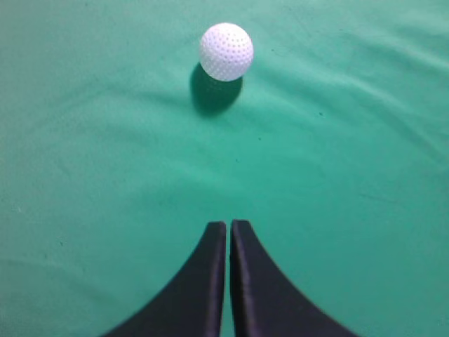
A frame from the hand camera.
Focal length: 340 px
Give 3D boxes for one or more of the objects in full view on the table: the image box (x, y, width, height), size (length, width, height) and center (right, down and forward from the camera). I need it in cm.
- white golf ball: [200, 22, 53, 59]; [3.6, 3.6, 3.8]; [0.1, -8.1, 25.2] cm

